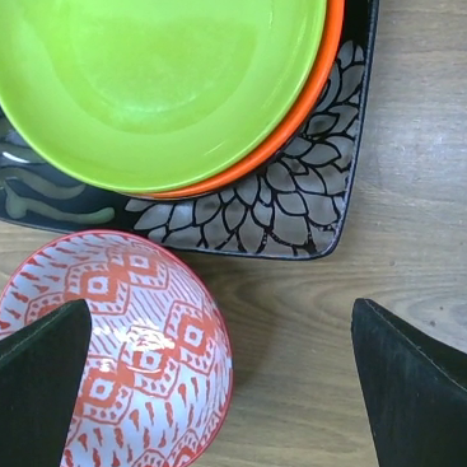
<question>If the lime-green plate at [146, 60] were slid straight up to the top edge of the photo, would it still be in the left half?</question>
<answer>yes</answer>
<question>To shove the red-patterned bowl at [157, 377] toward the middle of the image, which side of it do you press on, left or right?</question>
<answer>left</answer>
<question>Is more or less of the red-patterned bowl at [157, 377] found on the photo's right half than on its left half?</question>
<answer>less</answer>
